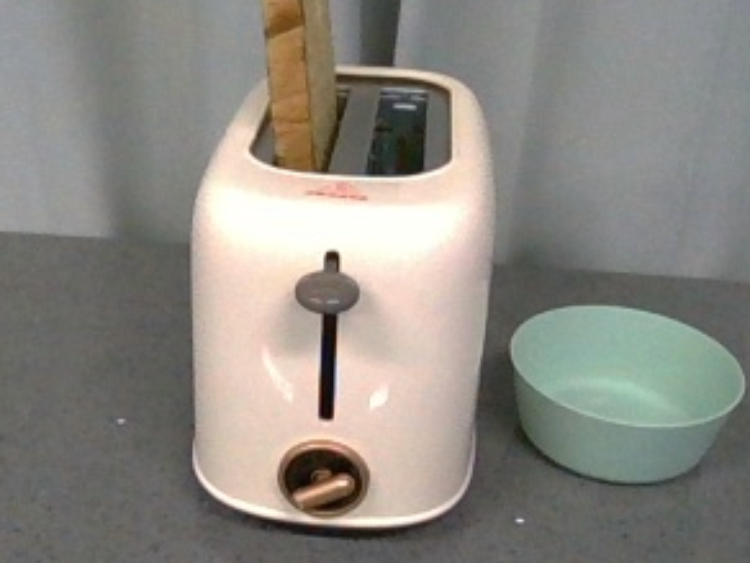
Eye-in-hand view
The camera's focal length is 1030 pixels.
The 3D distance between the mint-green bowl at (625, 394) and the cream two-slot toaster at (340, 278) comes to 10.4 inches.
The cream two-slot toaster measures 4.7 inches across.
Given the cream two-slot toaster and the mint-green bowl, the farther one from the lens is the mint-green bowl.
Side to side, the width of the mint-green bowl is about 4.5 inches.
